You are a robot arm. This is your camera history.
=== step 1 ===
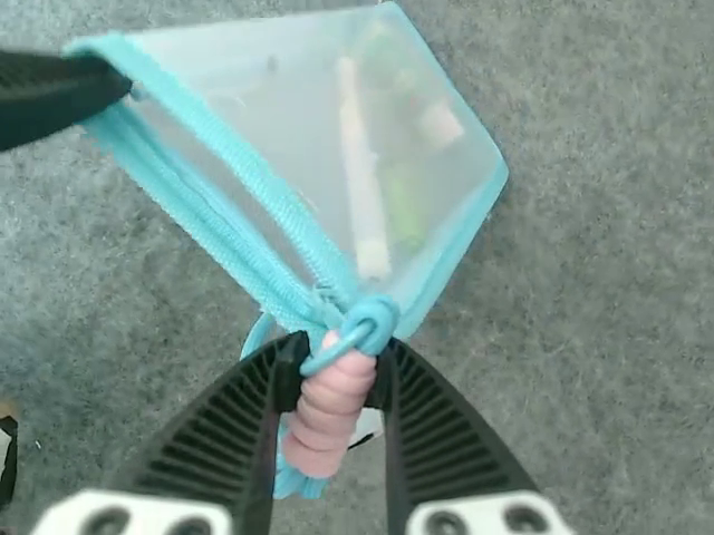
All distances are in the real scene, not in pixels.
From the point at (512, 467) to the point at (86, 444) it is 27 centimeters.
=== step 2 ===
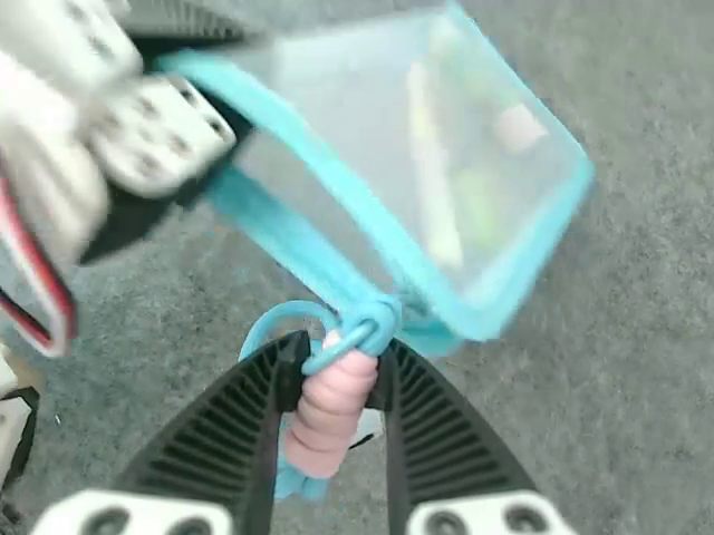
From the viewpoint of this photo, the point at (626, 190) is 32 centimeters away.
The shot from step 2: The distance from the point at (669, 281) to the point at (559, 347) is 9 centimeters.
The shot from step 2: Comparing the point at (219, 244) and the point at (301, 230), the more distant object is the point at (219, 244).
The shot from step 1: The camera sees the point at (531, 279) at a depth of 31 centimeters.
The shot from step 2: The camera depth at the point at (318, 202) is 29 centimeters.
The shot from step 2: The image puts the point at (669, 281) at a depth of 32 centimeters.
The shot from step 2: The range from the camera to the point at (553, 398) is 31 centimeters.
